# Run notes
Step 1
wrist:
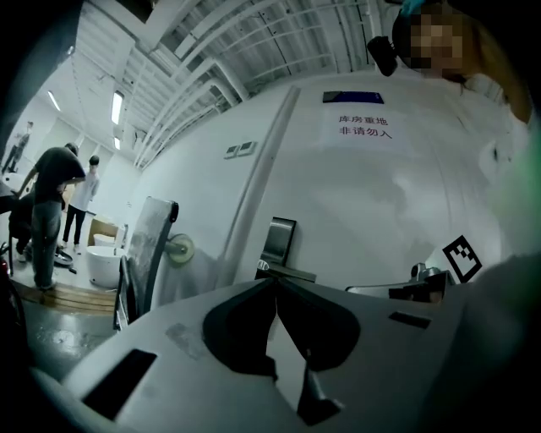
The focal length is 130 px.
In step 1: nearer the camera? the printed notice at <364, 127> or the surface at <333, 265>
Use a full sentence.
Of the printed notice at <364, 127> and the surface at <333, 265>, the one in front from the camera's view is the surface at <333, 265>.
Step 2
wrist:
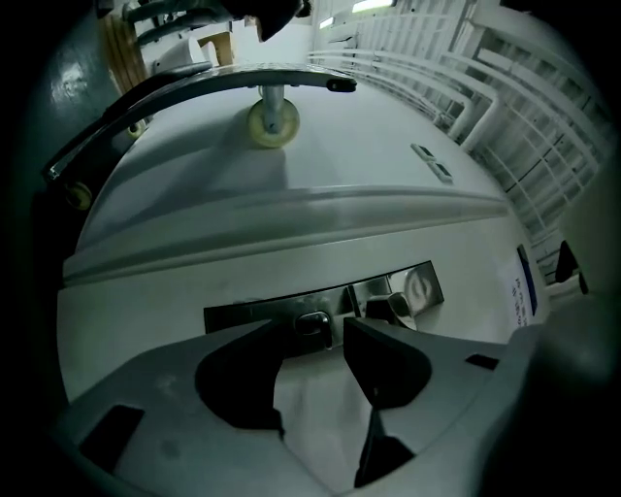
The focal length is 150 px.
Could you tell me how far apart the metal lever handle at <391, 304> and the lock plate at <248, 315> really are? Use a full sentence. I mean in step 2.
Between the metal lever handle at <391, 304> and the lock plate at <248, 315>, the distance is 14.4 cm.
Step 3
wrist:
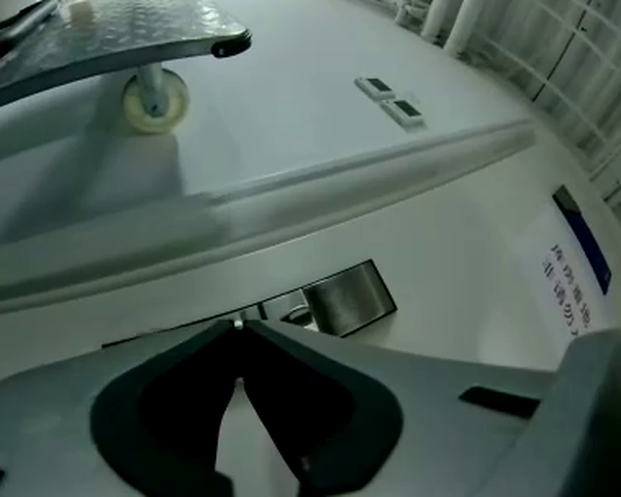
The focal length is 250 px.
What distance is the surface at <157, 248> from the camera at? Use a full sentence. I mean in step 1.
The estimated depth of the surface at <157, 248> from the camera is 34.3 cm.
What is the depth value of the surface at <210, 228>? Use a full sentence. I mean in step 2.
The distance from the camera to the surface at <210, 228> is 20.4 cm.
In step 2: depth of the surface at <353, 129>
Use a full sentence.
The surface at <353, 129> lies at roughly 43.4 cm from the camera.
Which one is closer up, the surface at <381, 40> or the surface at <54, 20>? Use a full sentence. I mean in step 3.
Of the surface at <381, 40> and the surface at <54, 20>, the camera is closer to the surface at <54, 20>.
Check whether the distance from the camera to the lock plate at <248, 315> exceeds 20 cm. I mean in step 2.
No
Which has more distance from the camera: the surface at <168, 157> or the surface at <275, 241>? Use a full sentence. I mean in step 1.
Of the surface at <275, 241> and the surface at <168, 157>, the one sitting further away is the surface at <168, 157>.
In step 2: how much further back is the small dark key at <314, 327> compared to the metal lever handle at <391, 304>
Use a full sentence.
Taking the metal lever handle at <391, 304> as the reference, the small dark key at <314, 327> is farther away by 2.8 cm.
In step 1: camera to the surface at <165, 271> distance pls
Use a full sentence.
Relative to the camera, the surface at <165, 271> sits at a depth of 58.8 cm.
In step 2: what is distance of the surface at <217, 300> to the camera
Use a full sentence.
The camera's distance to the surface at <217, 300> comes out to 15.5 cm.
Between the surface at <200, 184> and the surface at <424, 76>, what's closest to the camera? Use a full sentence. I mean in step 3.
Between the surface at <200, 184> and the surface at <424, 76>, the one that comes first in depth is the surface at <200, 184>.
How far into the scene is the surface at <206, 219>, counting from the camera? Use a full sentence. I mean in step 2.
The estimated depth of the surface at <206, 219> from the camera is 21.0 cm.
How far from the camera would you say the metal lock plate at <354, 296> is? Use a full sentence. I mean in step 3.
The depth of the metal lock plate at <354, 296> is 30.0 cm.
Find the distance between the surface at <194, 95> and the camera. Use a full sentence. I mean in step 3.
The surface at <194, 95> appears at a camera distance of 44.2 cm.
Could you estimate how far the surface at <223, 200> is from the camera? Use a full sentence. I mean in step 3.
Looking through the camera, the surface at <223, 200> is about 32.4 cm away.
